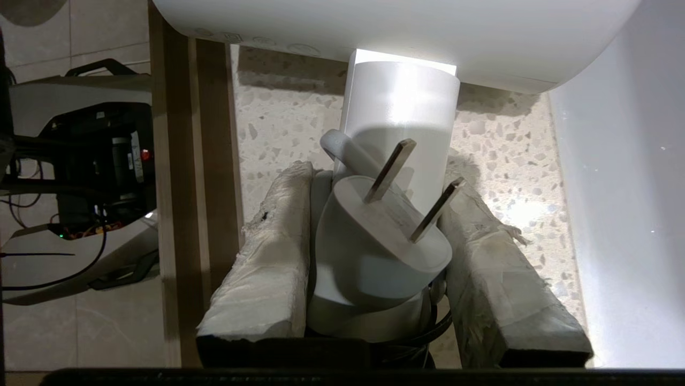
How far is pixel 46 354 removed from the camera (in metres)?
1.075

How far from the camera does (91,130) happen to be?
2.652ft

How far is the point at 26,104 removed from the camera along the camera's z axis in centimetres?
81.4

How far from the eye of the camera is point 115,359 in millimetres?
1047

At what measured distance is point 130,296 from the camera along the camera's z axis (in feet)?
3.451

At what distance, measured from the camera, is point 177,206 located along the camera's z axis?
58.7 centimetres

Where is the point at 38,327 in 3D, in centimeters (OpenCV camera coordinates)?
(-97.3, 42.8, 108.2)

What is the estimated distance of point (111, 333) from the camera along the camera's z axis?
3.457 feet

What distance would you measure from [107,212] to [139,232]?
0.480ft

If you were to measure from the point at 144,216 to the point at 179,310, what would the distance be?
322mm

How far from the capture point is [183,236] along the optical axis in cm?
59.4

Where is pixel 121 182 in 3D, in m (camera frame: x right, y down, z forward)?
(-0.520, -0.028, 0.798)

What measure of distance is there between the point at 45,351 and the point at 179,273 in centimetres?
91.3

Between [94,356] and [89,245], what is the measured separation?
1.607ft

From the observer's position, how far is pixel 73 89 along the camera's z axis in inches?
31.62

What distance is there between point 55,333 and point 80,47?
0.918 meters

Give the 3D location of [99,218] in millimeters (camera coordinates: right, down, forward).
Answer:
(-615, 62, 857)

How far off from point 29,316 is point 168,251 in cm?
93.0
